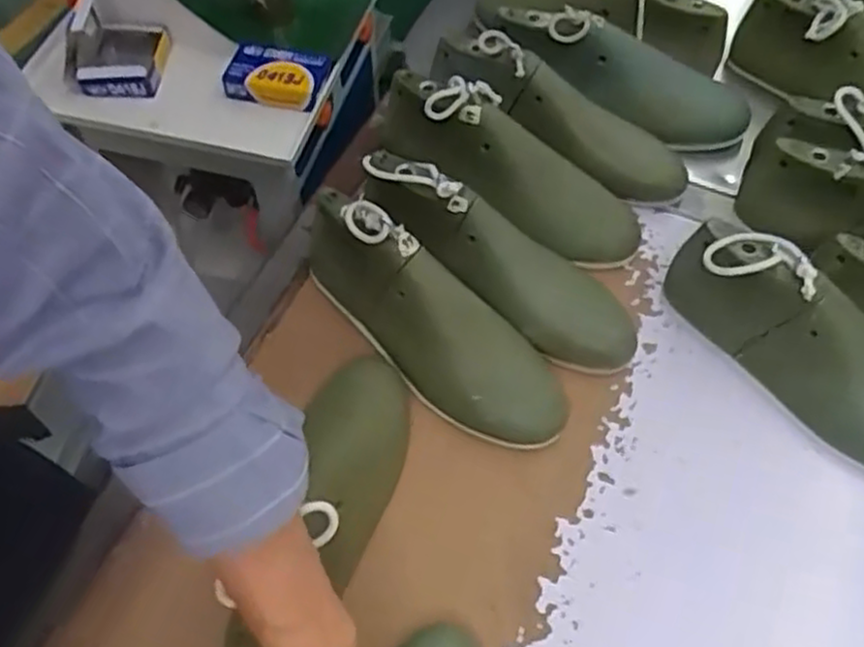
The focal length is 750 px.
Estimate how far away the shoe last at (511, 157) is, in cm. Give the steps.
Edge pixels: (388, 96), (638, 248)
True size ≈ 26.7 cm
Size in the image = √((638 - 388)² + (248 - 96)²) = 293 px
Distance = focal length × true size / size in the image = 750 × 26.7 / 293 = 68.3 cm
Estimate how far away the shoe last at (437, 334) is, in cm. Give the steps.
Edge pixels: (314, 219), (554, 440)
True size ≈ 26.4 cm
Size in the image = √((554 - 314)² + (440 - 219)²) = 326 px
Distance = focal length × true size / size in the image = 750 × 26.4 / 326 = 60.7 cm
